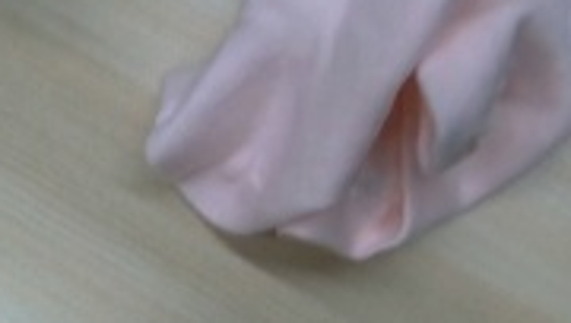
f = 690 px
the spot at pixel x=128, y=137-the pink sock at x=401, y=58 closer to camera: The pink sock at x=401, y=58.
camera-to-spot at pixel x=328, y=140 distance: 16.3 cm.
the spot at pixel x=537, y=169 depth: 20.2 cm.
